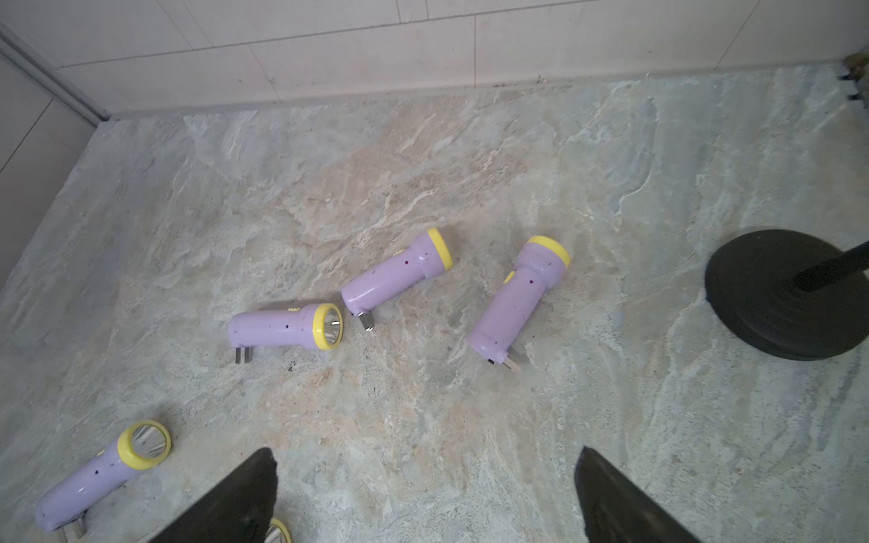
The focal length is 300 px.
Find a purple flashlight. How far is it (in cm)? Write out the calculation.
Position in the image: (309, 326)
Endpoints: (229, 339), (342, 323)
Size in pixels = sqrt((342 - 229)^2 + (339 - 323)^2) = 114 px
Actual size: about 12.6 cm
Distance = focal length * actual size / size in pixels = 300 * 12.6 / 114 = 33.2 cm
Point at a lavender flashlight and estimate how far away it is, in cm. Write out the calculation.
Position in the image: (541, 263)
Endpoints: (489, 361), (549, 238)
Size in pixels = sqrt((549 - 489)^2 + (361 - 238)^2) = 137 px
Actual size: about 12.5 cm
Distance = focal length * actual size / size in pixels = 300 * 12.5 / 137 = 27.4 cm
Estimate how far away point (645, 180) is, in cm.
35.1
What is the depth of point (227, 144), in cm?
51.4
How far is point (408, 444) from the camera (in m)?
0.295
